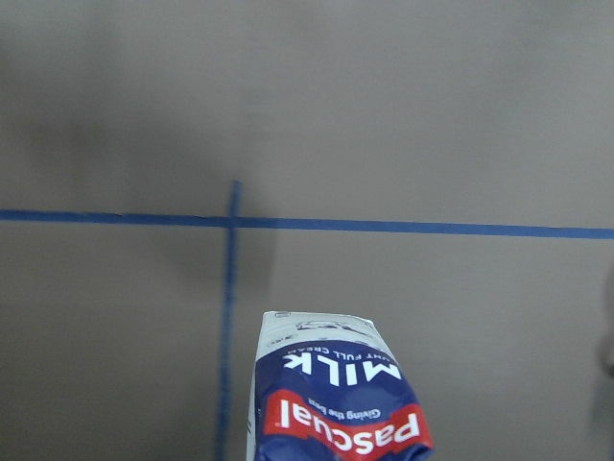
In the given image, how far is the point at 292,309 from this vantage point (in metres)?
0.421

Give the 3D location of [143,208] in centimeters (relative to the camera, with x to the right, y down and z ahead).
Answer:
(-14.9, -2.2, 40.5)

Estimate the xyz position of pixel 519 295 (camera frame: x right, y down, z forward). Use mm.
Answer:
(205, 60, 430)

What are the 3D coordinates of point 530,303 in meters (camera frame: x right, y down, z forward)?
(0.215, 0.068, 0.432)

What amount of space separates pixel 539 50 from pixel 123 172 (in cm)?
39.4

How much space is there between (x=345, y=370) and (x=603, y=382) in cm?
38.2

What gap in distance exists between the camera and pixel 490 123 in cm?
41.2

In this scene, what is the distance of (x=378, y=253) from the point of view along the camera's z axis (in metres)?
0.419

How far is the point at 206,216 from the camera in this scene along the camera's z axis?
409 millimetres

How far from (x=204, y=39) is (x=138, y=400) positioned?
0.338m

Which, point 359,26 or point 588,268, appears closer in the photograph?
point 359,26

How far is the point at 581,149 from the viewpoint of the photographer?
418 millimetres

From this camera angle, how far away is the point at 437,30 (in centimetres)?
40.1

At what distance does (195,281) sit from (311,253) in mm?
111

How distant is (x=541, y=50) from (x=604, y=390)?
337mm

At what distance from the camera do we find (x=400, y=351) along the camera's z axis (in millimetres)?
430

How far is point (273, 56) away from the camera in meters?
0.397

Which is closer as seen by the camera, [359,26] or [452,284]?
[359,26]

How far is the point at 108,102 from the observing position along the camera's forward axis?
39.4 cm

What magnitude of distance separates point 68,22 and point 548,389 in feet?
1.847

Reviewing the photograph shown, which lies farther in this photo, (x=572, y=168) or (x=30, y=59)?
(x=572, y=168)
